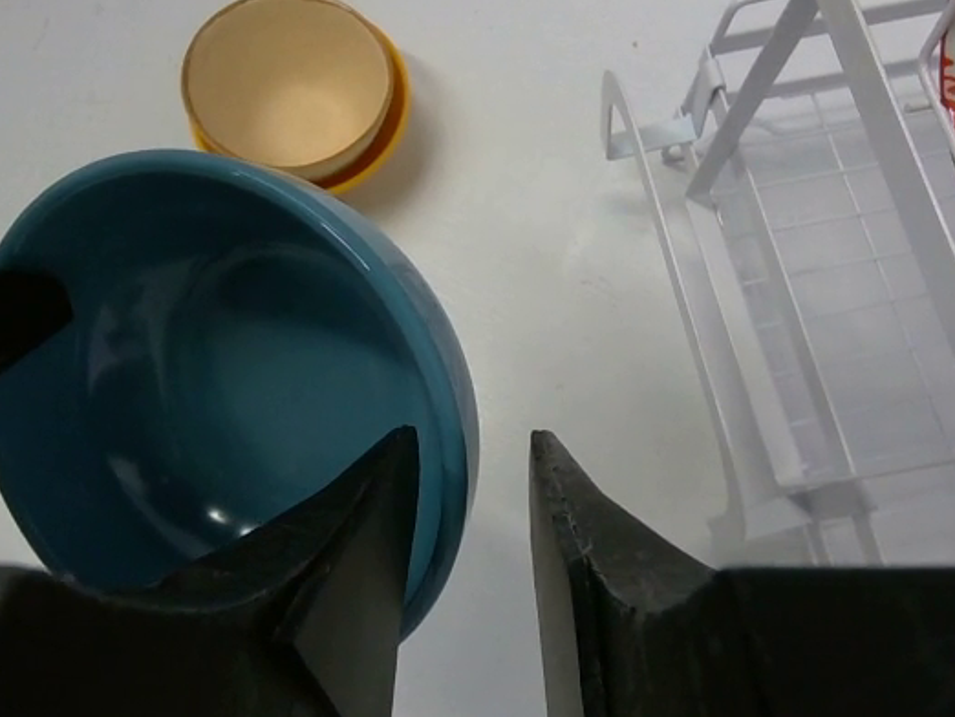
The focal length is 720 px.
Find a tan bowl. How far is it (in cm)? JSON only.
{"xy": [288, 77], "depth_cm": 43.3}
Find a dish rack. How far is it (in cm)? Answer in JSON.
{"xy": [880, 357], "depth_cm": 40.1}
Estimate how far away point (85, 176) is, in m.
0.14
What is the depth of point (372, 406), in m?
0.18
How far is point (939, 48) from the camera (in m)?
0.21
